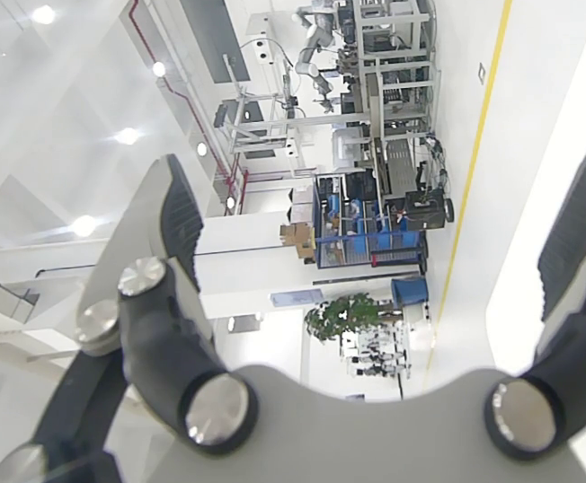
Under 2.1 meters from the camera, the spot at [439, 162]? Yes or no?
No
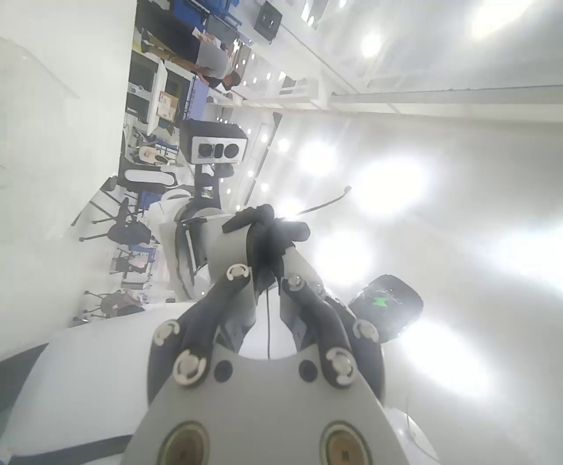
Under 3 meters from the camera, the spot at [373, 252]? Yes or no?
No
